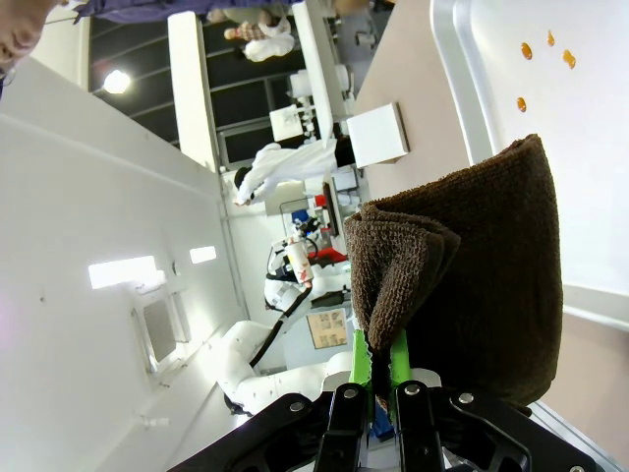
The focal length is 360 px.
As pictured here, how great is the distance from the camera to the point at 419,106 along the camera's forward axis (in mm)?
549

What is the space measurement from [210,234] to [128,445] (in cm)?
361.9

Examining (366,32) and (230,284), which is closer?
(366,32)

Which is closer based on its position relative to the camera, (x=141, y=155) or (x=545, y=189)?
(x=545, y=189)

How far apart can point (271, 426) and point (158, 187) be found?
3.958 metres

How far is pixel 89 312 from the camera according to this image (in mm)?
2018

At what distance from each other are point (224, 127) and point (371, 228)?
659.8 cm

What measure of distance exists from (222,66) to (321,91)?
493.7 cm

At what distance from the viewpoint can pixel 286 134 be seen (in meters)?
5.123

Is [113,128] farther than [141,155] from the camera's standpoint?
No

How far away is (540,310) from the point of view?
0.414 feet

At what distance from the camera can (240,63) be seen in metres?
5.885

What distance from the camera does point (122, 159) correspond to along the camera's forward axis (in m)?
2.872

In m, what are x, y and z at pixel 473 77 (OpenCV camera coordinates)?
(0.189, -0.195, 0.352)

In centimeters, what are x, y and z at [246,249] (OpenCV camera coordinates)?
(-111.4, 4.5, 626.4)

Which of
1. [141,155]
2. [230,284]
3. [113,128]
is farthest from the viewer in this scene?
[230,284]

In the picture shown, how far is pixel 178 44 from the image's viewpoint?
17.936ft

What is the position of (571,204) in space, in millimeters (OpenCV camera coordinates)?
(221, -36, 244)

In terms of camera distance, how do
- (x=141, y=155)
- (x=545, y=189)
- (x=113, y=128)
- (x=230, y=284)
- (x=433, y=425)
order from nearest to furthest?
1. (x=433, y=425)
2. (x=545, y=189)
3. (x=113, y=128)
4. (x=141, y=155)
5. (x=230, y=284)

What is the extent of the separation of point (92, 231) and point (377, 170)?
2166 millimetres

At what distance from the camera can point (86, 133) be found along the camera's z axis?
7.548 ft

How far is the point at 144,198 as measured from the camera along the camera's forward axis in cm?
323.2

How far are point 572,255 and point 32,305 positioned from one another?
2.123 m
